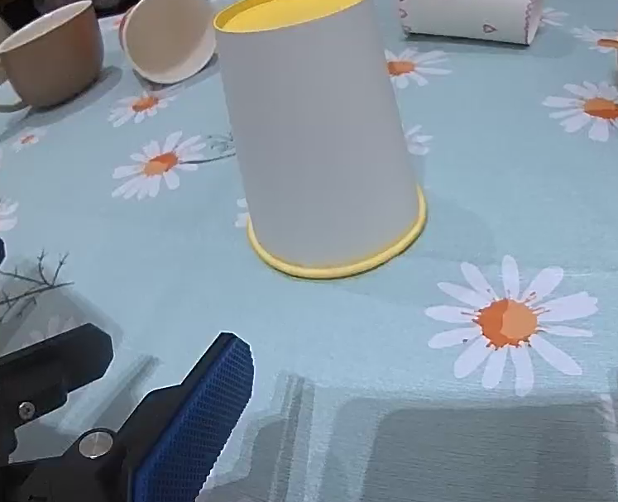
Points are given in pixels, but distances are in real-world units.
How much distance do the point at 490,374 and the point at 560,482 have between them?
4.1 centimetres

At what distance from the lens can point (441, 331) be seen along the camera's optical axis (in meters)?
0.159

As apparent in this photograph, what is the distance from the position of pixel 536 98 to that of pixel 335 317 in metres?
0.170

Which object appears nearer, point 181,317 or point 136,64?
point 181,317

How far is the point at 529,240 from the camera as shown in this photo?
177 millimetres

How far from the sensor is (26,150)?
0.350 metres

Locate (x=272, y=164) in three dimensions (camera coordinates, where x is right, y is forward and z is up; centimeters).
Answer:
(-1.3, 16.8, 2.8)

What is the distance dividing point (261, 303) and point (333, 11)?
104 mm

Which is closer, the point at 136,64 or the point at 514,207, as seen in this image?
the point at 514,207

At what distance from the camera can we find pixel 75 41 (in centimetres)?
37.4

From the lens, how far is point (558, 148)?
0.696ft

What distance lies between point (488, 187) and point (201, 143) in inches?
6.50

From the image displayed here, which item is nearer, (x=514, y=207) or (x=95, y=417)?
(x=95, y=417)

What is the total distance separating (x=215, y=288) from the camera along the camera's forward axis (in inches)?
7.83

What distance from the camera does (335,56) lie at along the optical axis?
0.144m

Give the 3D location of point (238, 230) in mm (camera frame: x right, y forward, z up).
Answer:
(-31, 221, 8)

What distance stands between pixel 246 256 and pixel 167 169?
9.7 cm

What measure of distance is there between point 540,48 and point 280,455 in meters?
0.291

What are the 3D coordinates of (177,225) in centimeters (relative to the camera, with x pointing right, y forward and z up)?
(-6.2, 23.4, 1.1)

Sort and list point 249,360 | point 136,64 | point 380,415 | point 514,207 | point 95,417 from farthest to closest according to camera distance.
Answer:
point 136,64 > point 514,207 > point 95,417 > point 380,415 > point 249,360

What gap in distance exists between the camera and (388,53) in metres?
0.324

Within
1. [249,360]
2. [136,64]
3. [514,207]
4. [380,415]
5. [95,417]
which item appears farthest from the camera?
[136,64]

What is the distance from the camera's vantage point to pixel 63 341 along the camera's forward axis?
0.138m
